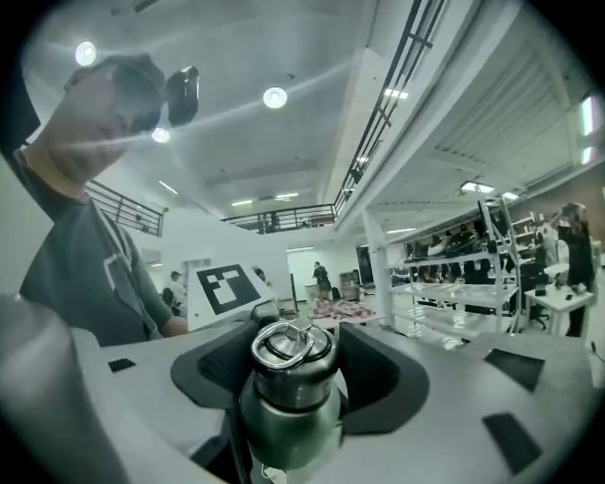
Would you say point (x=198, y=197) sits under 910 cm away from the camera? Yes
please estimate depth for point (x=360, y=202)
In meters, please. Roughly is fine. Roughly 3.05 m from the viewpoint.
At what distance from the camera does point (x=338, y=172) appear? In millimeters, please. I'd estimate 5883 mm.
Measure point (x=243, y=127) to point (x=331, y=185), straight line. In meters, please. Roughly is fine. About 4.53 m, straight-line.
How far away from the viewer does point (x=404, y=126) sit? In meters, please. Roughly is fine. Looks like 1.28 m.
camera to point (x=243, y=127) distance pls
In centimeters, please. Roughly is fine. Somewhere near 349 cm.
